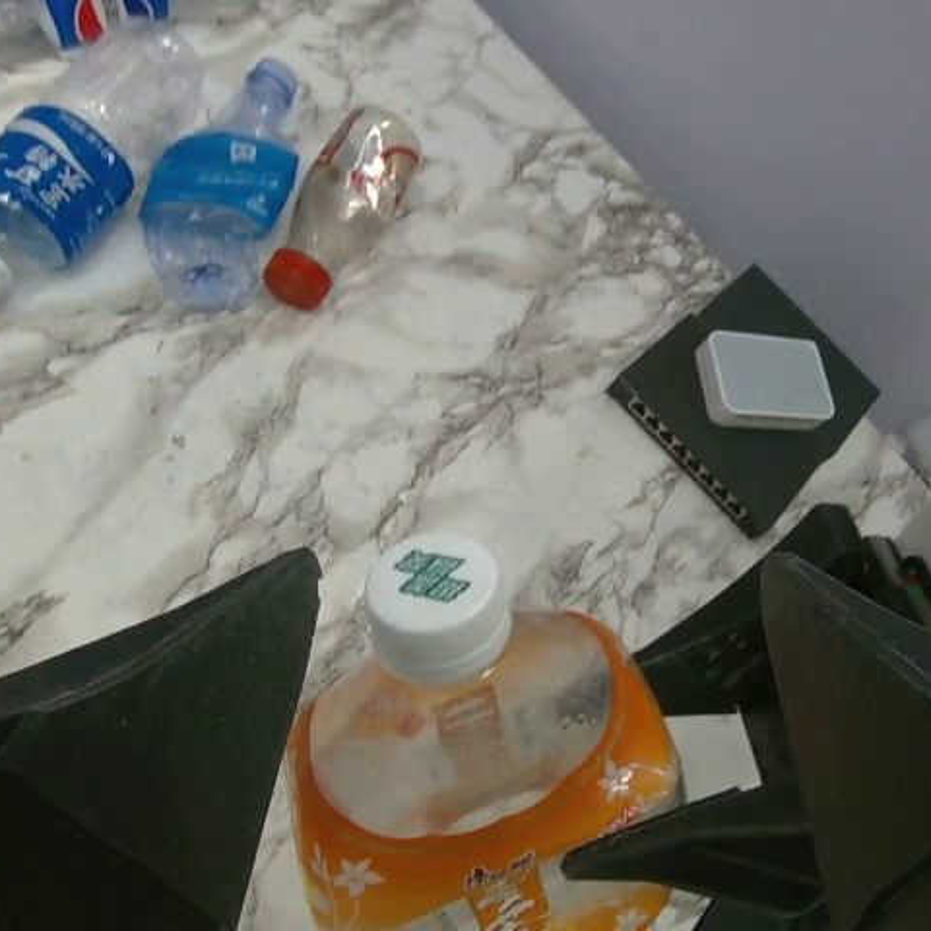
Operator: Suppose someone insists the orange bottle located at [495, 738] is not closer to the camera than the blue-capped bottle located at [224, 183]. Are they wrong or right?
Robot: wrong
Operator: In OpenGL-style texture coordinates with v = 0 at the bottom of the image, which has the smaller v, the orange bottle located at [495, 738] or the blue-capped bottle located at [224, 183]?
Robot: the orange bottle
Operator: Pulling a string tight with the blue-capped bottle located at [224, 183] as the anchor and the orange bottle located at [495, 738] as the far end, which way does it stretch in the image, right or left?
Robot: right
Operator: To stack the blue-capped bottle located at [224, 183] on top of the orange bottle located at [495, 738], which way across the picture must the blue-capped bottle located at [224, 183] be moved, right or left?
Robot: right
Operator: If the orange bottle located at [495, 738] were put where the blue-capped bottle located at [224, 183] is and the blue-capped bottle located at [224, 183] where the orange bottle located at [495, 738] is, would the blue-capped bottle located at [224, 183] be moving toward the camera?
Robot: yes
